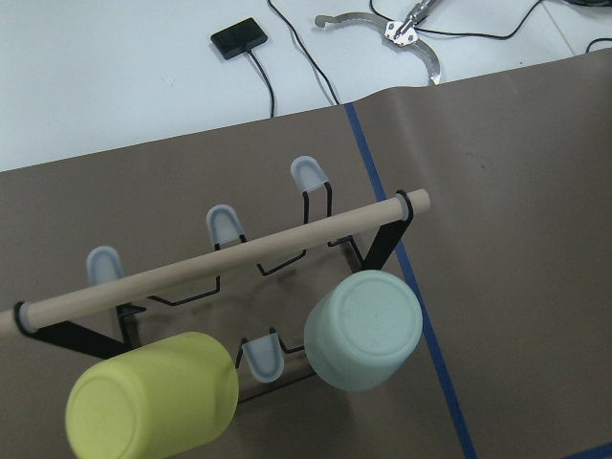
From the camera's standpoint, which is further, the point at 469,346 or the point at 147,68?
the point at 147,68

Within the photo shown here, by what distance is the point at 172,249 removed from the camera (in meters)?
0.437

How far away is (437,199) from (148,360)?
329 mm

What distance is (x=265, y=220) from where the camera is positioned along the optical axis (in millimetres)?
452

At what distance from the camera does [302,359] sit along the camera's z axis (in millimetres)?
402

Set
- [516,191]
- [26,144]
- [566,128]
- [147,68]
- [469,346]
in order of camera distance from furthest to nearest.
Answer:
1. [147,68]
2. [26,144]
3. [566,128]
4. [516,191]
5. [469,346]

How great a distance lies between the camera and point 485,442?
0.383 m

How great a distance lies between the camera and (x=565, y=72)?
1.746 ft

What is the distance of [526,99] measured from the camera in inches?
20.30

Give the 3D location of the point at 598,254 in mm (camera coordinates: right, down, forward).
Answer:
(296, 24, 449)

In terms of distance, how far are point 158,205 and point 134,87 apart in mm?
263

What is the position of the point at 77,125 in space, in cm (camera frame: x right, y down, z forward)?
(-30.9, -14.3, 60.0)

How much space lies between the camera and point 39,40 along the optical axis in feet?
2.135

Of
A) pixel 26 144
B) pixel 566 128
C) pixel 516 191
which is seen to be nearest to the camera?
pixel 516 191

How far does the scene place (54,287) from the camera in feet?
1.377

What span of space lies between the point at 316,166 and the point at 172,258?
21.1cm

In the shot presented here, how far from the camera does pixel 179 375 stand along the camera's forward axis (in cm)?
26.2

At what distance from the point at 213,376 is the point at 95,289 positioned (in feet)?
0.302

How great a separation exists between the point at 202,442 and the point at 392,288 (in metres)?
0.154

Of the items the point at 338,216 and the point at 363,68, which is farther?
the point at 363,68

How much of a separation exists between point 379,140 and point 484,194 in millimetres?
126

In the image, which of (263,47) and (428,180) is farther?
(263,47)

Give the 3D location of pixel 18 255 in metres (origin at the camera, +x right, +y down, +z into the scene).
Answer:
(-0.279, 0.024, 0.430)
